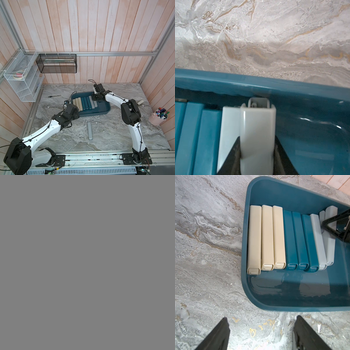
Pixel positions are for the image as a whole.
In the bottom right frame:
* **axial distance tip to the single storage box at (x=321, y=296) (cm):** 13.1
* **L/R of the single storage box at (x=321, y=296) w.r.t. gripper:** right
